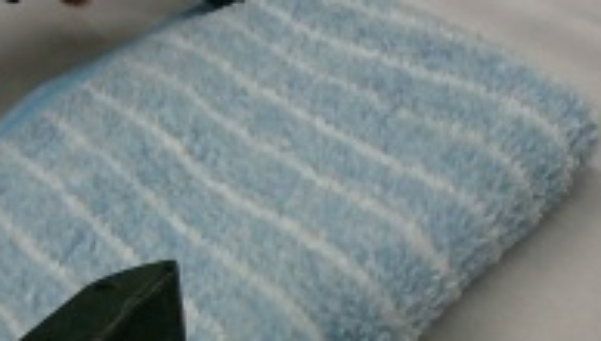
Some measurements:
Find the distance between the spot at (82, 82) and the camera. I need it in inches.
8.7

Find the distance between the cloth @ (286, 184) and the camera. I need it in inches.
6.8

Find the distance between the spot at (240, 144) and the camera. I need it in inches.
7.4

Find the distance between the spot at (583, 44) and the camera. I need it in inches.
7.8

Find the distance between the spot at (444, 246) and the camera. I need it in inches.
5.8

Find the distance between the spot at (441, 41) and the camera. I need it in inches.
7.4

